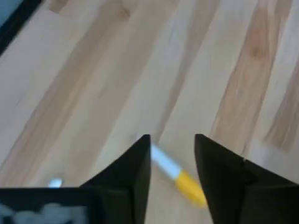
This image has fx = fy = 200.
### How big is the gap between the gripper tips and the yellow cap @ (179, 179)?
0.082 metres

